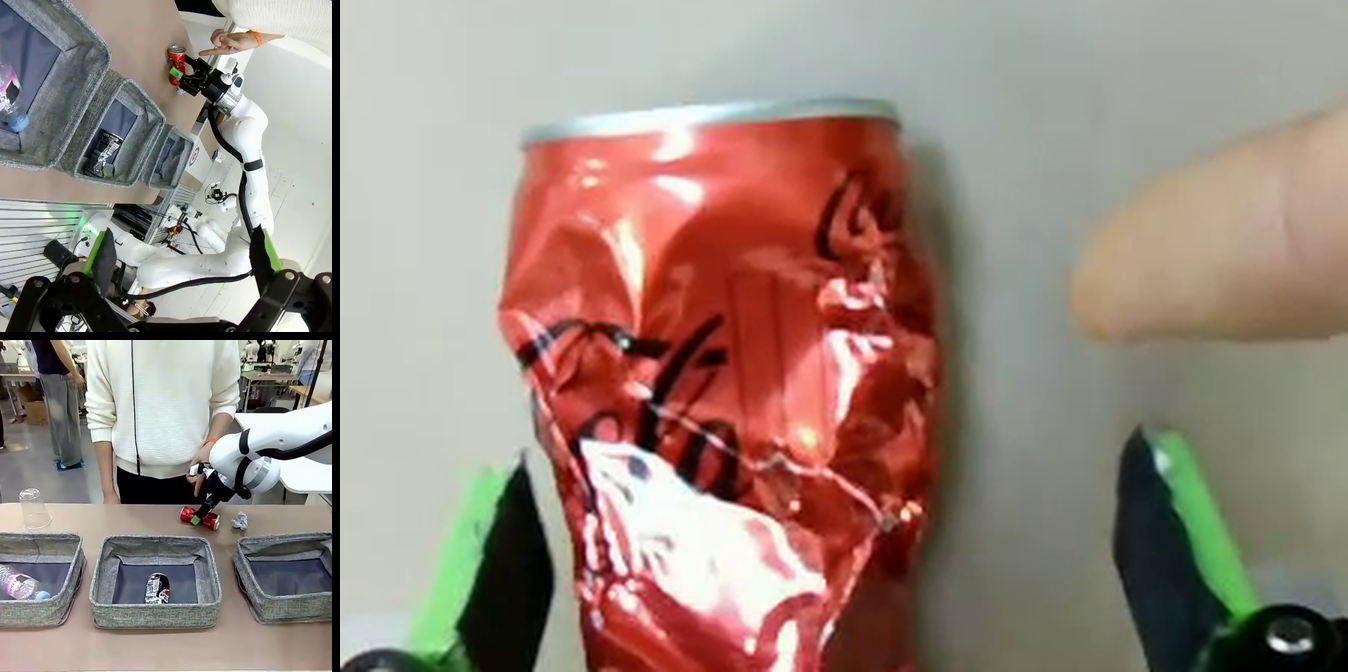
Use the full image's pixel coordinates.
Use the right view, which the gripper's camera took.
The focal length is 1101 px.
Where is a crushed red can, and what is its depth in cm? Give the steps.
Position in the image: (727, 412)
Edge pixels: (560, 499), (940, 457)
Apparent size = sqrt((940 - 560)^2 + (499 - 457)^2) = 382 px
Physical size ≈ 4.6 cm
Depth = focal length * physical size / apparent size = 1101 * 4.6 / 382 = 13.3 cm
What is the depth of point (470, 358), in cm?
17.4
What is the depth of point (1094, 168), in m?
0.16
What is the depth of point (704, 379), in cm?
12.1
